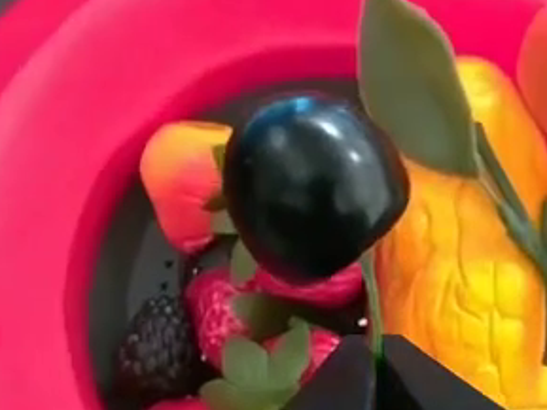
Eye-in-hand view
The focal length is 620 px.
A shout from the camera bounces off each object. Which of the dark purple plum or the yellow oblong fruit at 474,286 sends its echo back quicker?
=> the dark purple plum
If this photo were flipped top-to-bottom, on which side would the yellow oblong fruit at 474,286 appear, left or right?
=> right
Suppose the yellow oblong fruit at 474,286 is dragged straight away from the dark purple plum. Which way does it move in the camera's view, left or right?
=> right
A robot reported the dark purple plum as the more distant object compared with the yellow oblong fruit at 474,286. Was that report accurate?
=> no
